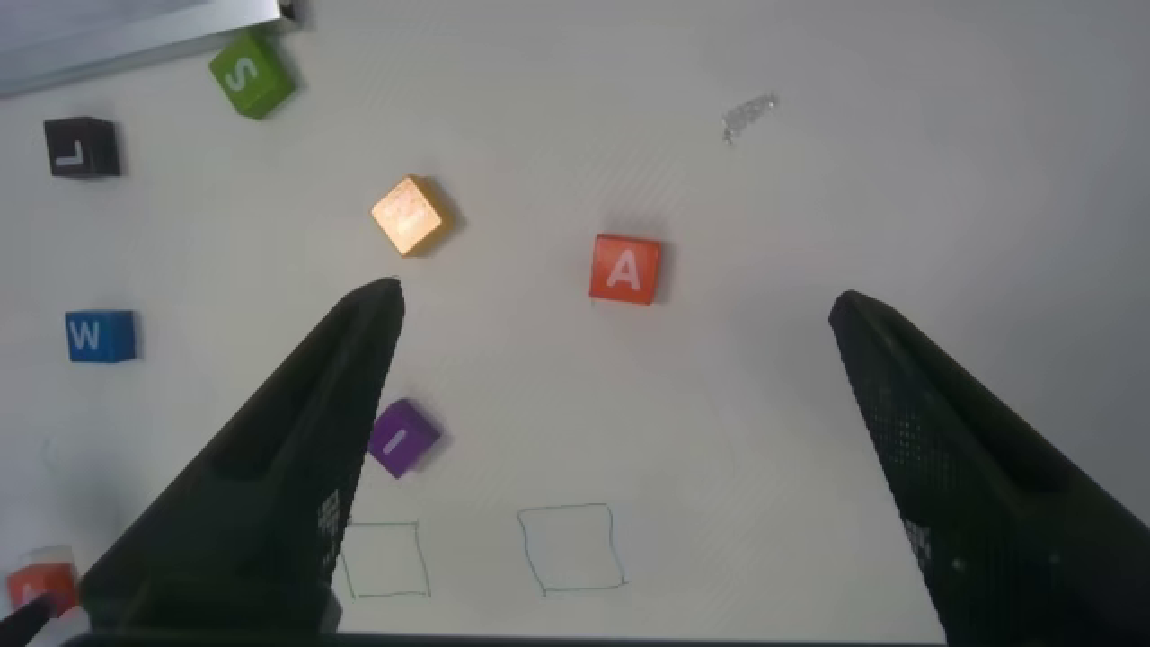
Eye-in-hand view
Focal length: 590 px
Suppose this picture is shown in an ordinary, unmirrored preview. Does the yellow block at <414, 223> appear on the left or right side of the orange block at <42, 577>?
Right.
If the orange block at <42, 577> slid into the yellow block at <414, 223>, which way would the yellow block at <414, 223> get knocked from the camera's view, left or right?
Right.
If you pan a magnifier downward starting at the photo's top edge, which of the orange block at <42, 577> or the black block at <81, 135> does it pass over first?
The black block.
